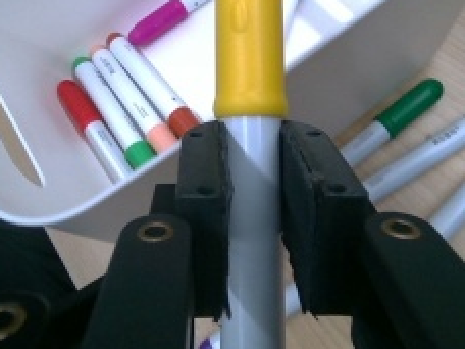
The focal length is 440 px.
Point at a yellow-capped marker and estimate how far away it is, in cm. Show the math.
Pixel: (251, 25)
Edge pixels: (217, 20), (282, 20)
Apparent span = 282 - 217 = 65 px
True span ~ 1.6 cm
Depth = focal length * true span / apparent span = 440 * 1.6 / 65 = 10.8 cm
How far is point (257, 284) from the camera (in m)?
0.092
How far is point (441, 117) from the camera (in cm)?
27.5
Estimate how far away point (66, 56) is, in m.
0.318
